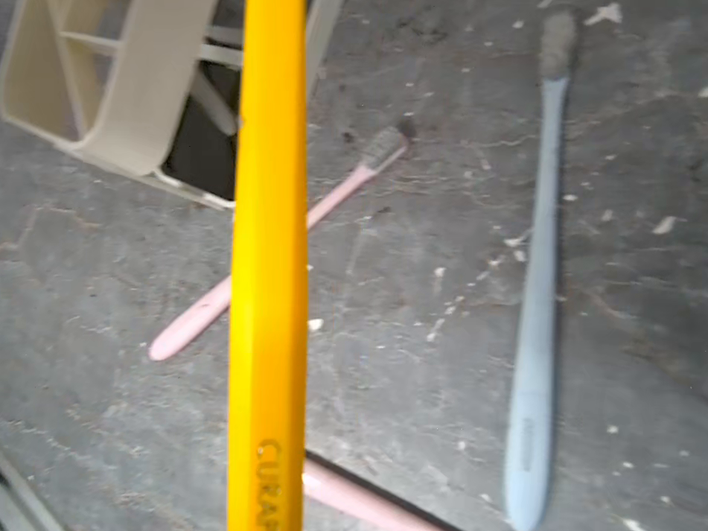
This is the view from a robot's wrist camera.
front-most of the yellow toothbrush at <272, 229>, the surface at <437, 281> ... The yellow toothbrush at <272, 229>.
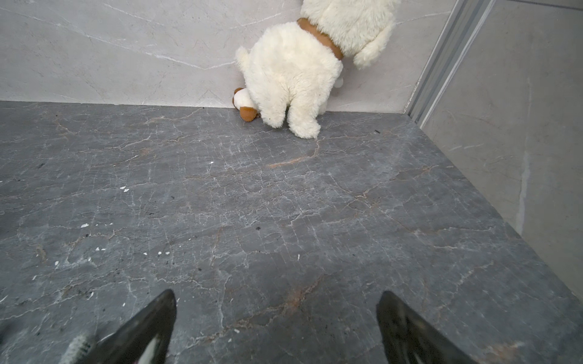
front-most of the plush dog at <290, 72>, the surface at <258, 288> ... The surface at <258, 288>.
